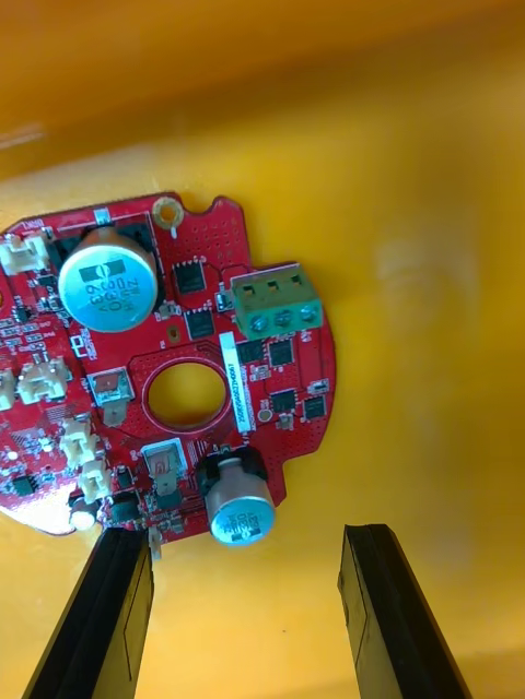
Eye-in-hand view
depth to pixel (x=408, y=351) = 109 millimeters
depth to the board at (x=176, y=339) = 97 millimeters
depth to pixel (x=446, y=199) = 92 millimeters
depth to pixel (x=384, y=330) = 106 millimeters
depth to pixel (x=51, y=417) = 98 millimeters
